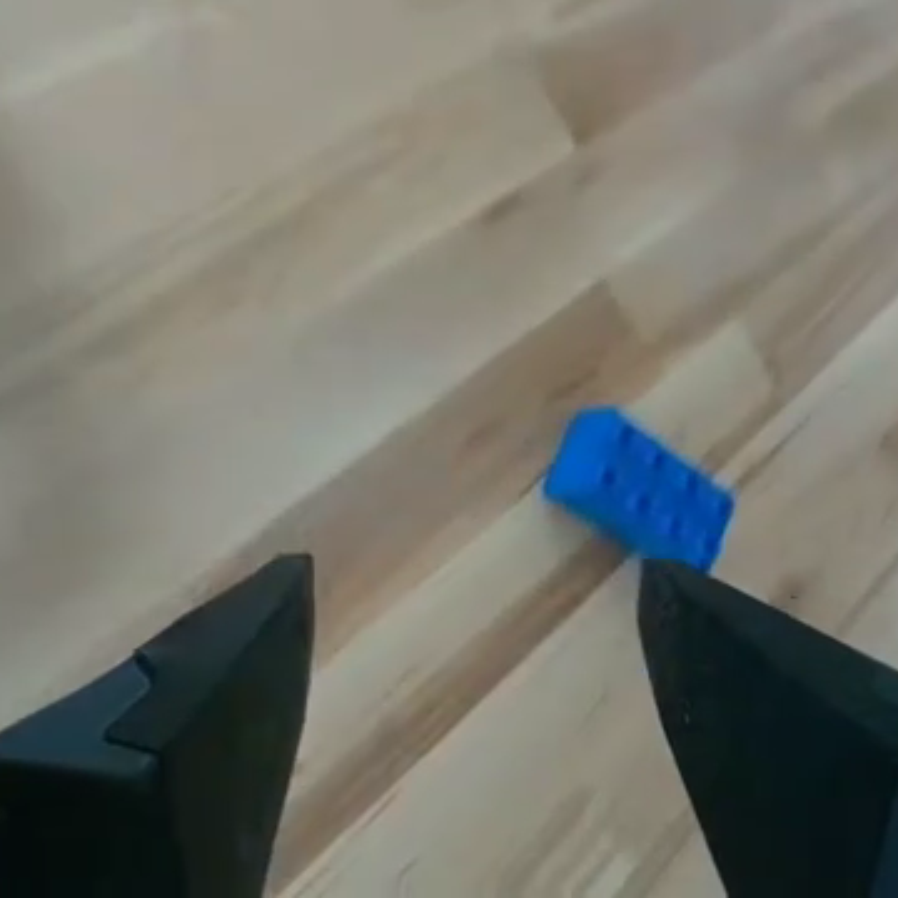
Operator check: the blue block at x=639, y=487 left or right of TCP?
right
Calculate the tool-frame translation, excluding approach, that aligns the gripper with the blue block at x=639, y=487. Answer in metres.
right: 0.062 m, then down: 0.045 m
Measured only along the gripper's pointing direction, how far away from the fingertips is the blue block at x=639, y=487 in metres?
0.150 m
